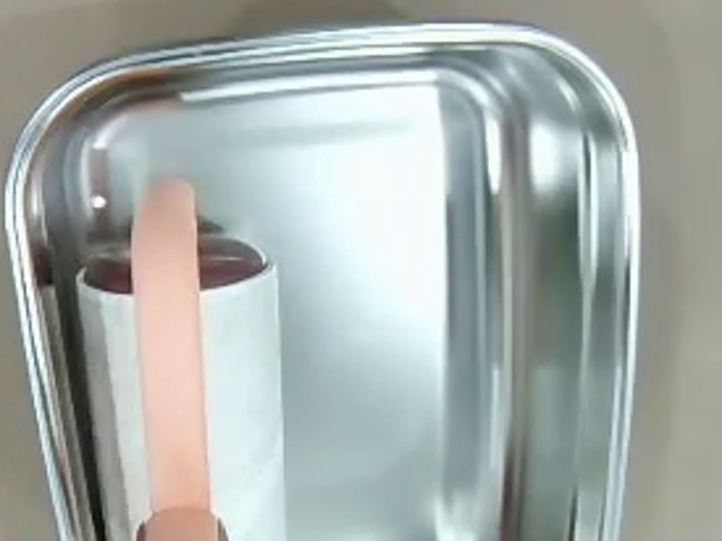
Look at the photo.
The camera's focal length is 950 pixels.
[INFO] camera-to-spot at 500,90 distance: 233 mm
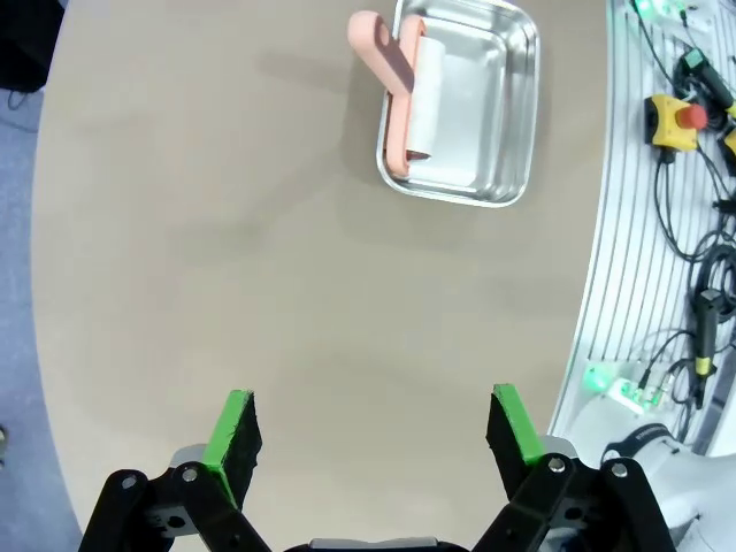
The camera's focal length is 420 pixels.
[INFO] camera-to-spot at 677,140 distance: 479 mm
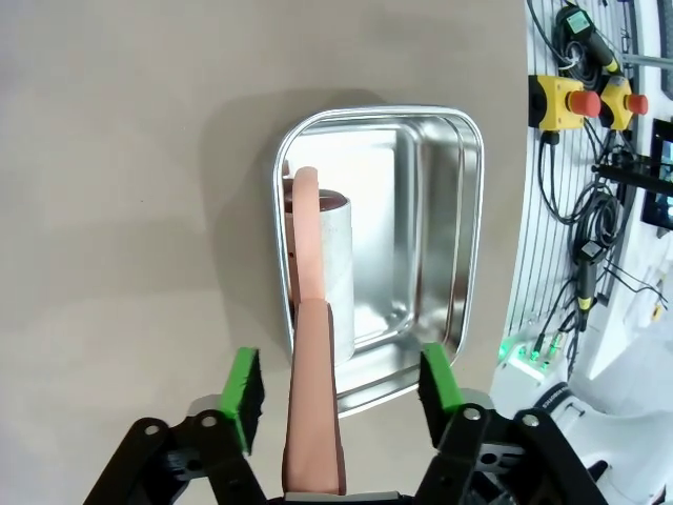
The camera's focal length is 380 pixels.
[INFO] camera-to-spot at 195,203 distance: 205 mm
